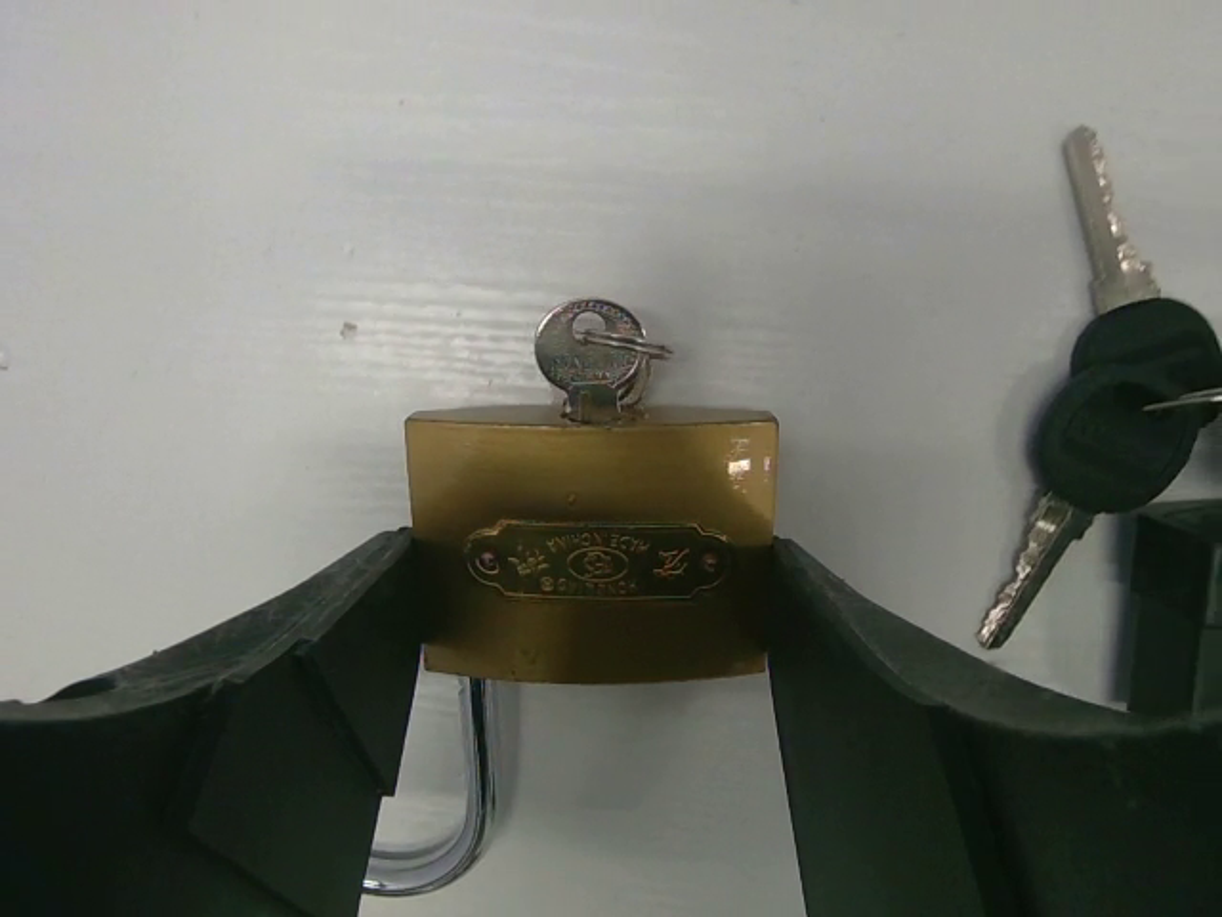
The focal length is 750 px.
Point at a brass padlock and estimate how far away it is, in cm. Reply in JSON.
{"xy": [592, 533], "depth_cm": 13.0}
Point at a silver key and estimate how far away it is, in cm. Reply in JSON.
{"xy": [1121, 277], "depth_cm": 14.6}
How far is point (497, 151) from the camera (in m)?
0.151
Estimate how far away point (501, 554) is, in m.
0.133
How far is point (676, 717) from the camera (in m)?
0.166
